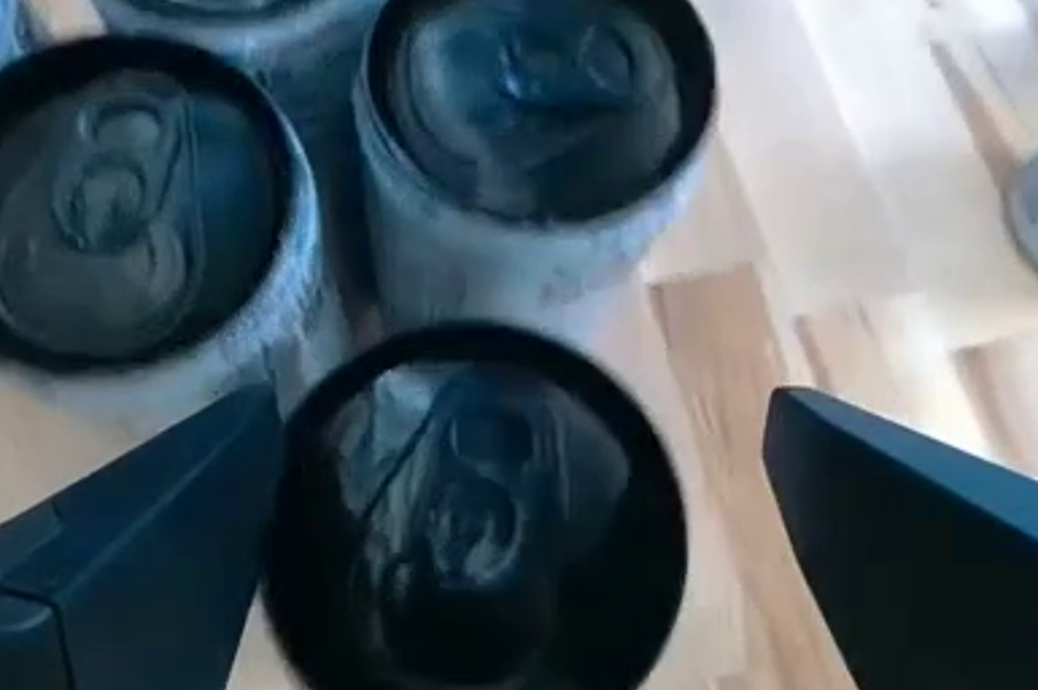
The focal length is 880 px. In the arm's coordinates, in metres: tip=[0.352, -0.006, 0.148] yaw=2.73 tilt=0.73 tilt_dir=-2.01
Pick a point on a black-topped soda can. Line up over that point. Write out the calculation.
Black-topped soda can: at (473, 591)
Spot straight below the gripper: (537, 424)
Gap right in the picture: about -0.009 m
Gap up in the picture: about -0.020 m
Picture right, in the arm's axes = (cos(yaw), sin(yaw)) = (cos(2.73), sin(2.73)) = (-0.916, 0.400)
Picture up, in the arm's axes = (-sin(yaw), cos(yaw)) = (-0.400, -0.916)
Move = gap right * picture right + gap up * picture up = -0.009 * (-0.916, 0.400) + (-0.020) * (-0.400, -0.916) = (0.016, 0.015) m
Target = tip + move = (0.352, -0.006) + (0.016, 0.015) = (0.368, 0.009) m
Distance to move = sqrt(0.016^2 + 0.015^2) = 0.022 m
Lined up to begin with (within 0.02 m)? 0.022 >= 0.02, so no
